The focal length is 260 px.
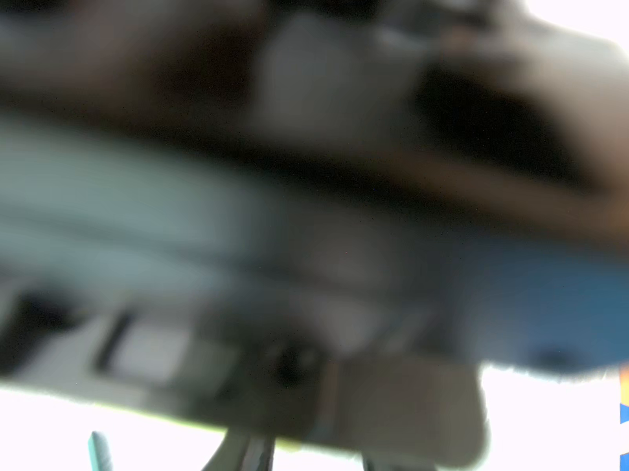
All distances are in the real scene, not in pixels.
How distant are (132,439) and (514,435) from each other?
0.258 m

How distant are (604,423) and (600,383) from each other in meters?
0.035

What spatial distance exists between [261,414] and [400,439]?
0.022m

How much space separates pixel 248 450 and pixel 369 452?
0.038 metres

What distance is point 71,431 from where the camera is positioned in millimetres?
104

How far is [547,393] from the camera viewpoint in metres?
0.226

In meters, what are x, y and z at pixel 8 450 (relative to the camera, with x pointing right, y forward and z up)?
(-0.108, 0.097, -0.071)

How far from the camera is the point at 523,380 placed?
214 mm

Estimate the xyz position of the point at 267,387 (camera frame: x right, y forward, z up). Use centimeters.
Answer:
(-0.7, 4.1, -2.2)

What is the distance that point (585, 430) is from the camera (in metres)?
0.245

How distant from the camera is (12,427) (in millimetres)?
97

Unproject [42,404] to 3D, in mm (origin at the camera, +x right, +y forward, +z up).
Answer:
(-101, 101, -58)

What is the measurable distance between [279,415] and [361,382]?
1.4 centimetres

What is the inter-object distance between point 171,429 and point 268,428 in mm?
108

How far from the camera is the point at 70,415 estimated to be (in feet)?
0.339

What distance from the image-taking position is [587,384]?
25.0cm

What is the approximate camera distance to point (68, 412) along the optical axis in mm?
103

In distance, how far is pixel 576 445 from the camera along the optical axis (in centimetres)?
23.8
